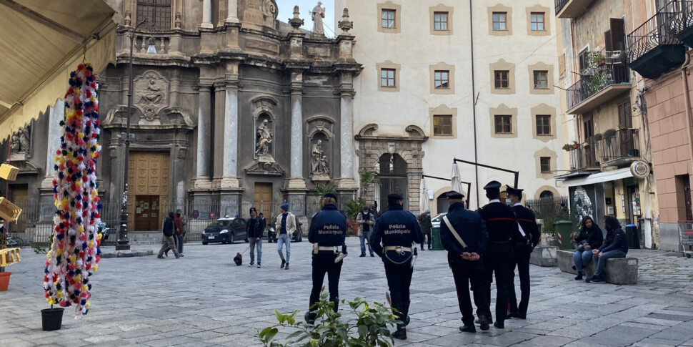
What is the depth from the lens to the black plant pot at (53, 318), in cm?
691.4
